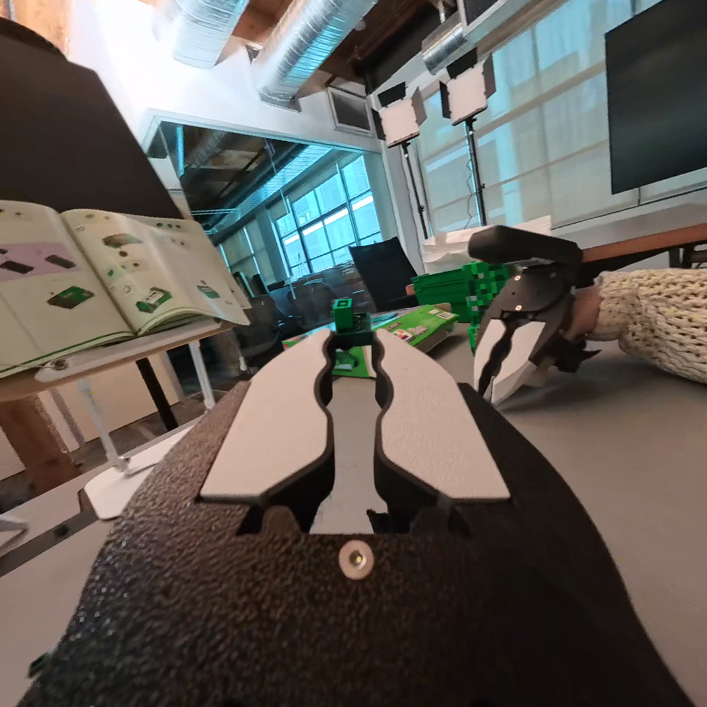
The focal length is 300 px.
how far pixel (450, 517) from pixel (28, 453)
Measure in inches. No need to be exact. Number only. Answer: 103
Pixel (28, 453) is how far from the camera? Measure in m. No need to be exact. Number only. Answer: 1.74
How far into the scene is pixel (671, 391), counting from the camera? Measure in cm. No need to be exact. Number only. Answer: 27
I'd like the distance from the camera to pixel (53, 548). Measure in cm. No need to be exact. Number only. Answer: 29
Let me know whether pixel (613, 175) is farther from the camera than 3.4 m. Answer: nope
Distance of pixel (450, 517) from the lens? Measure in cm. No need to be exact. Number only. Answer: 6
